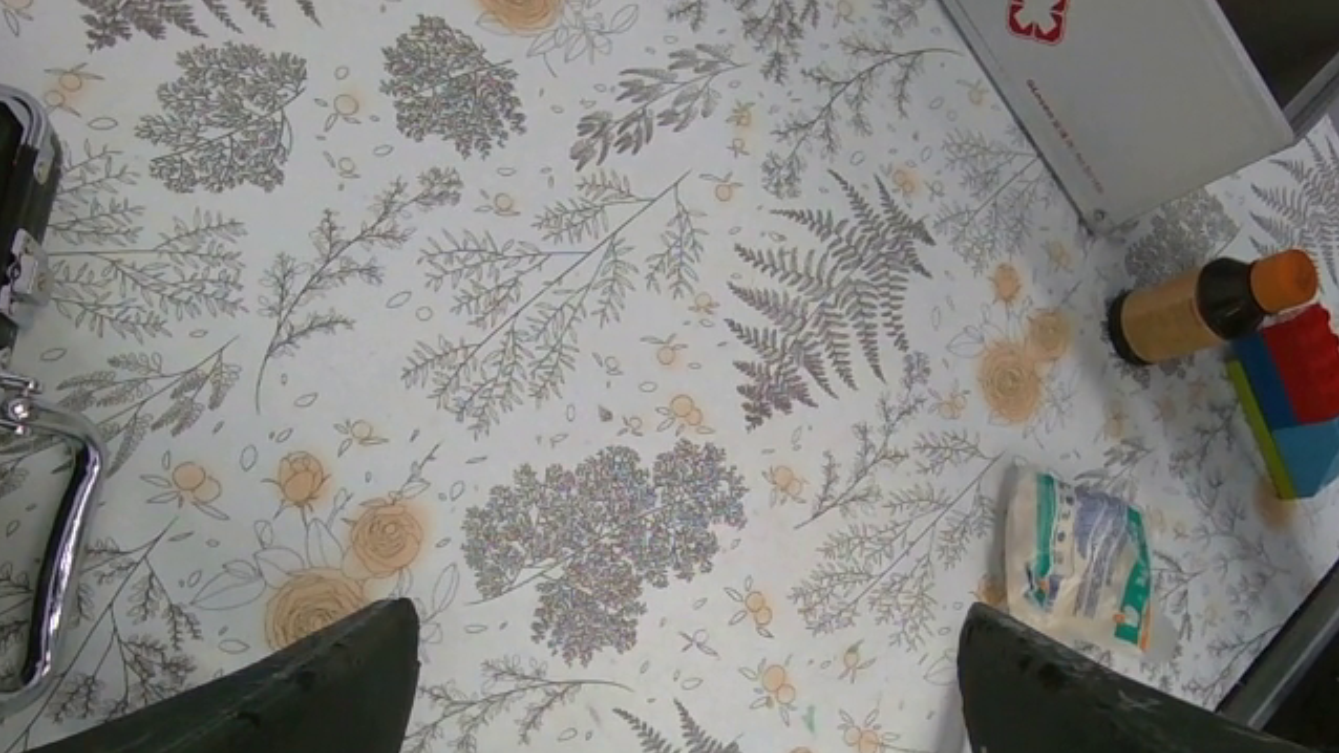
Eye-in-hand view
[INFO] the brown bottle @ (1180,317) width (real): 0.04 meters
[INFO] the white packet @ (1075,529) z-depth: 0.47 meters
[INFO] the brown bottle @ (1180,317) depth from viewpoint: 0.48 meters
